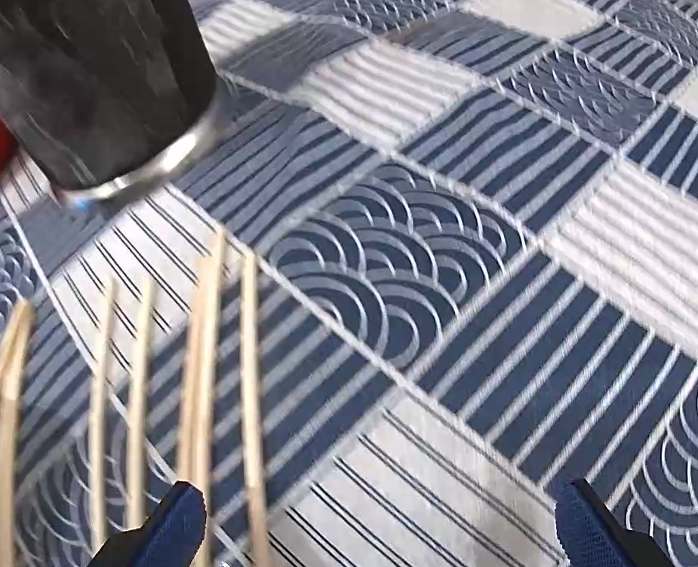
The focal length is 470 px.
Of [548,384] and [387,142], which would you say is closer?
[548,384]

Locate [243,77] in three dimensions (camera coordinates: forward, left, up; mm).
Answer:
(245, 61, 121)

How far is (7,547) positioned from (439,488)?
0.168m

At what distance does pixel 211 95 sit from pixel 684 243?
8.92 inches

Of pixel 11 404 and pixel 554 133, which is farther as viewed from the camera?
pixel 554 133

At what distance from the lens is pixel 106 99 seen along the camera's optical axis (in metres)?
0.161

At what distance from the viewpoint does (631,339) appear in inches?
5.37

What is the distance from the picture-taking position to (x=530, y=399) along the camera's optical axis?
13.1 cm

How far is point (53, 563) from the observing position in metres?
0.120

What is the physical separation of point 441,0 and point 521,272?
0.741 feet

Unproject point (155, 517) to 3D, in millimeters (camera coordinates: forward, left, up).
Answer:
(83, 42, -48)

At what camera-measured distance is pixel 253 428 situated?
0.449 feet

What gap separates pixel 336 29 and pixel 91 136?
164 millimetres

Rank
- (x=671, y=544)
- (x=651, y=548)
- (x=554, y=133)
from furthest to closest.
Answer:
(x=554, y=133) > (x=671, y=544) > (x=651, y=548)

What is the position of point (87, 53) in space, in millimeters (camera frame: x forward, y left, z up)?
(142, 100, 93)

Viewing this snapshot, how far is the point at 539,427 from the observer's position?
4.98 inches

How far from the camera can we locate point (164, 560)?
0.257 ft

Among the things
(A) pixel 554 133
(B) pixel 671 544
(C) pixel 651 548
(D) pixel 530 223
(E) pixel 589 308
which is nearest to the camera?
(C) pixel 651 548

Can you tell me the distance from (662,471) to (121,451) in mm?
181

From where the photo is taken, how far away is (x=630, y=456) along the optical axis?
11.7 cm

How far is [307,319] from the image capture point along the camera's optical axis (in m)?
0.156

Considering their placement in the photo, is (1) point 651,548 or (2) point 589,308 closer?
(1) point 651,548

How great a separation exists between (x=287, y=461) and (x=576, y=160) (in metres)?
0.169
